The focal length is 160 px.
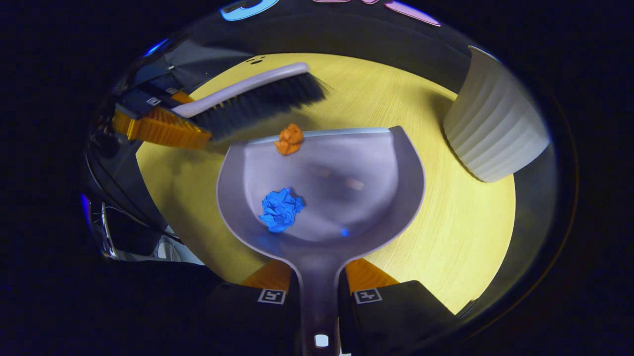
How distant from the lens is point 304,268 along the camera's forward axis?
10.3 cm

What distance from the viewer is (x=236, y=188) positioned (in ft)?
0.547

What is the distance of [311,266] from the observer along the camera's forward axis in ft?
0.348

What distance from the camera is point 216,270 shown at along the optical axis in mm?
168

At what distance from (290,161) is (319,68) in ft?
1.249

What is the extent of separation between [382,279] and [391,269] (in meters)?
0.101

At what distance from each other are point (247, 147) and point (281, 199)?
94mm

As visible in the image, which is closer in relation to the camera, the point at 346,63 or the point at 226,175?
the point at 226,175

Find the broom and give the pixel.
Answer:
(257,97)

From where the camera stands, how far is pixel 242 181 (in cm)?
18.0

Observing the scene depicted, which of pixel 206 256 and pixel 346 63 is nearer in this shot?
pixel 206 256

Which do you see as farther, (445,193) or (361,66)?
(361,66)

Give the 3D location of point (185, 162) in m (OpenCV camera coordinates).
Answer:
(-0.291, -0.048, 0.257)

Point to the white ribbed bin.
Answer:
(495, 128)

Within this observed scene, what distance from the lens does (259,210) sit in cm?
17.2

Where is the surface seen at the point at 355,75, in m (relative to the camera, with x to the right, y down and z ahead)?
(0.098, -0.311, 0.314)

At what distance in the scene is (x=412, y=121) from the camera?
24.5 cm

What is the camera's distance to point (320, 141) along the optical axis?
18.3 cm

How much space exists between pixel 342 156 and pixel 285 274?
0.484ft
